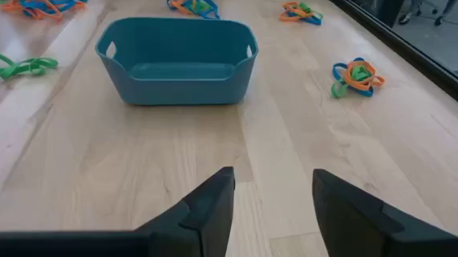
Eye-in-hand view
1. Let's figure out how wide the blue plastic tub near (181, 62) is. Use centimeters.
roughly 13.7 cm
